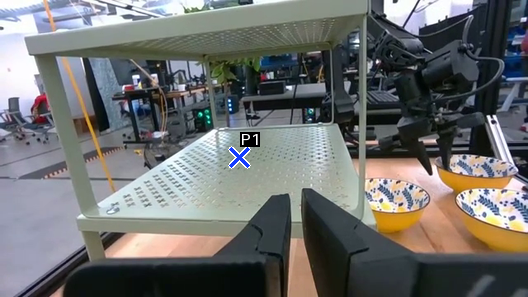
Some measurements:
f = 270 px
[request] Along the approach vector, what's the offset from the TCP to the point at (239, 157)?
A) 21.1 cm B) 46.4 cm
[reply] A) 21.1 cm
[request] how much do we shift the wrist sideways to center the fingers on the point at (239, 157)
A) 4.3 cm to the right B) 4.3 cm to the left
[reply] B) 4.3 cm to the left
